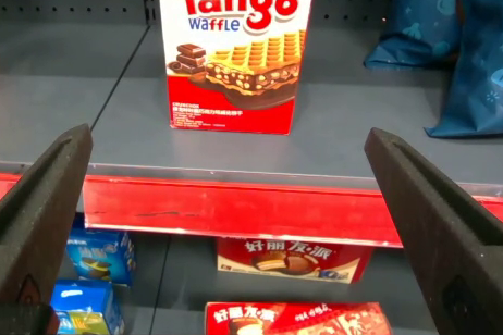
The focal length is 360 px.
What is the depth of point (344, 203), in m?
0.254
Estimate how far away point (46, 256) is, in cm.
8.6
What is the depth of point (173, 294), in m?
0.633
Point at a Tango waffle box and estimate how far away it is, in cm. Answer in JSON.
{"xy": [234, 41], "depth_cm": 26.8}
